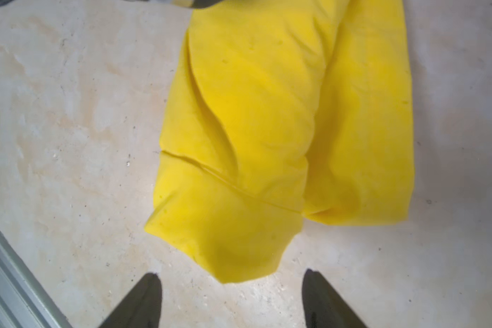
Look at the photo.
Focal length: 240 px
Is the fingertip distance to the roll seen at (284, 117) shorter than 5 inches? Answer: Yes
